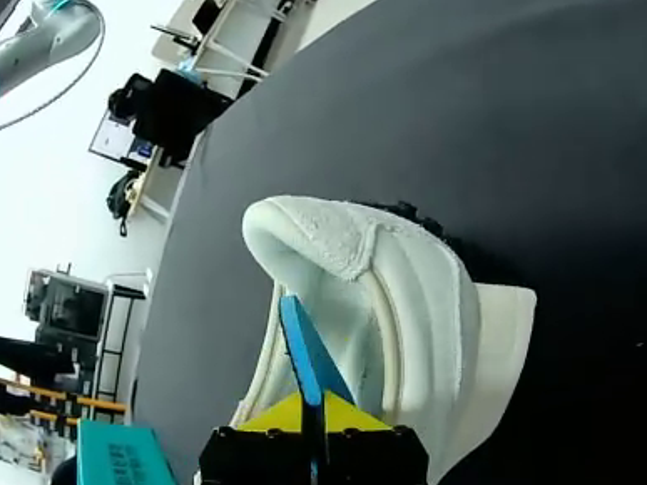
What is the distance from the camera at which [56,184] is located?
2225 millimetres

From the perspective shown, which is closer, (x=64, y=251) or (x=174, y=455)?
(x=174, y=455)

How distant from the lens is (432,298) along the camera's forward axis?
10.1 centimetres

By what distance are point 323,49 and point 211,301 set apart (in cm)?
36.1

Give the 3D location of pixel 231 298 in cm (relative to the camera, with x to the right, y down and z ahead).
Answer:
(-10.4, 6.3, 38.6)

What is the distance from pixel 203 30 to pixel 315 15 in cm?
100.6

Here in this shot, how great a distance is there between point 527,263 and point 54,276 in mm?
2662

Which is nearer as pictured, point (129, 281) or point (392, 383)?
point (392, 383)

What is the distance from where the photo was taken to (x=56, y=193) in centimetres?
222.8

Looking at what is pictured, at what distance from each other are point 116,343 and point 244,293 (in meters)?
2.87

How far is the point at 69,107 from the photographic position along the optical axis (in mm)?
2243

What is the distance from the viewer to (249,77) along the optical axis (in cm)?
292.3

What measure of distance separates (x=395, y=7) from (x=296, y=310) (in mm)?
345

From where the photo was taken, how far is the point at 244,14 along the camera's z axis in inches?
123.24

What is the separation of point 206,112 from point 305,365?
2.19 meters

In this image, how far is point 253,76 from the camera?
2998 millimetres

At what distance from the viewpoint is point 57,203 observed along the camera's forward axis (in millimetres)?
2238

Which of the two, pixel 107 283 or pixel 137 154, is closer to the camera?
pixel 107 283

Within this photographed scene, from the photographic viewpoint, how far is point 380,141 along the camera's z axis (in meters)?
0.27

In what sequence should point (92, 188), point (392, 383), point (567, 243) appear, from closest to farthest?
point (392, 383)
point (567, 243)
point (92, 188)

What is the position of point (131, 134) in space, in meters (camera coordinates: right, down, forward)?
(-1.598, -0.922, 2.551)

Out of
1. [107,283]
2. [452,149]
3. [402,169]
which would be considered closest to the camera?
[452,149]

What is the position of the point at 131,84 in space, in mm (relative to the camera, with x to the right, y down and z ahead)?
(-1087, -919, 1660)
